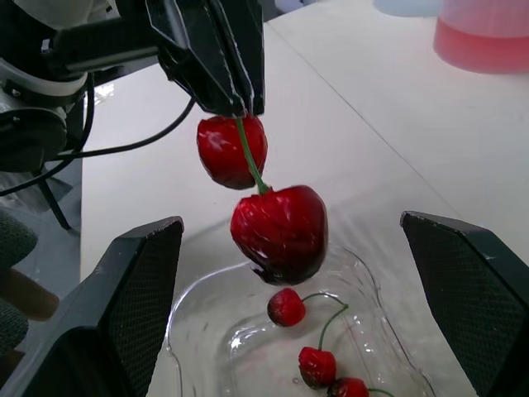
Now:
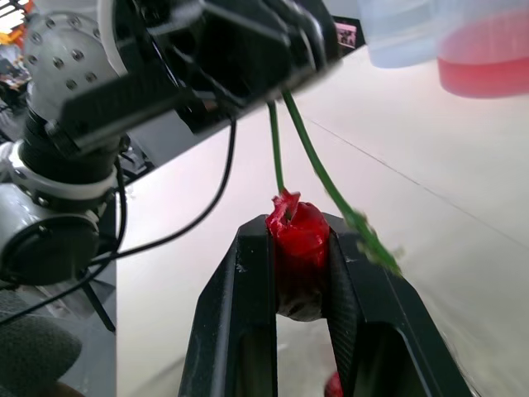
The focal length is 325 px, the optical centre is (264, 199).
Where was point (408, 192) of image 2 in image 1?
[374, 148]
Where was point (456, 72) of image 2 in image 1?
[452, 37]
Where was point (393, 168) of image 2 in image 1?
[367, 122]
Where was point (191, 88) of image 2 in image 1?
moved
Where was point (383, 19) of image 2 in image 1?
out of view
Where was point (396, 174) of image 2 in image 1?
[368, 128]
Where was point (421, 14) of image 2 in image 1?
out of view
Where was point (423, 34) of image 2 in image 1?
out of view
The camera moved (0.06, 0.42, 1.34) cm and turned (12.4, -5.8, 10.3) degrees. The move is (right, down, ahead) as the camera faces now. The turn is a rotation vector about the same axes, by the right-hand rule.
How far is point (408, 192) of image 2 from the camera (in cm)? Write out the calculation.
Match in image 1: (374, 148)
Lens distortion: small
Without the rotation = (374, 148) rotated by (-12.4, 5.8, -10.3) degrees = (405, 196)
Shift in y = 196 - 192 = 4 px, too small to triangulate
Depth by eye ≈ 38.4 cm
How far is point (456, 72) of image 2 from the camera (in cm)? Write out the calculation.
Match in image 1: (452, 37)
Lens distortion: small
Without the rotation = (452, 37) rotated by (-12.4, 5.8, -10.3) degrees = (453, 79)
Shift in y = 79 - 72 = 7 px, too small to triangulate
Depth by eye ≈ 48.0 cm
